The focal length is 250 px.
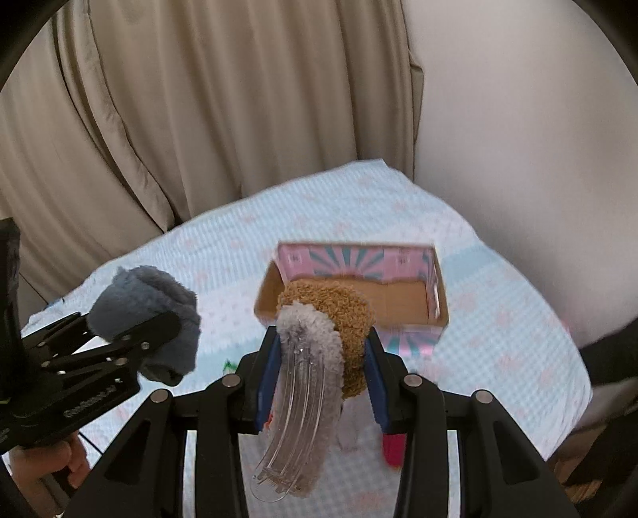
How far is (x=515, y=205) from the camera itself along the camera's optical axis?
0.528m

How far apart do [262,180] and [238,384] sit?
920 millimetres

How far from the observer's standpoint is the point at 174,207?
835mm

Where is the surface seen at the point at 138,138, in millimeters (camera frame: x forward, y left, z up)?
(584, 638, 469)

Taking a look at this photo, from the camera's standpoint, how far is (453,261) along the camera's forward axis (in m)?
0.516

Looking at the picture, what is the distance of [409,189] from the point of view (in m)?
0.741

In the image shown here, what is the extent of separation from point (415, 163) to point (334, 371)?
1.057 metres

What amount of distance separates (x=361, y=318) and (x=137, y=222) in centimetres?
98.3

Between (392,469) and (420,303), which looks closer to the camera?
(392,469)

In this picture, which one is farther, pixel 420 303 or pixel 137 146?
pixel 137 146

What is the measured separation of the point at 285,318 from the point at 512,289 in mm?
568

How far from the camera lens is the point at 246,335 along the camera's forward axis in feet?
1.571

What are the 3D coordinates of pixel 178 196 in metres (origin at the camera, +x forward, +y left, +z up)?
(0.809, 0.553, 0.296)

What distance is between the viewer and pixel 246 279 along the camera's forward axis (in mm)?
583

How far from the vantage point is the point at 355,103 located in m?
0.786

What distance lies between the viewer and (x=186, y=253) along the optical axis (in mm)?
669

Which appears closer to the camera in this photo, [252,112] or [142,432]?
[142,432]

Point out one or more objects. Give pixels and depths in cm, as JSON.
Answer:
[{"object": "open pink-and-teal cardboard box", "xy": [436, 287], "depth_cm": 38.0}, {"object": "brown-and-grey fuzzy hair clip", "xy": [319, 342], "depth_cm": 9.4}]
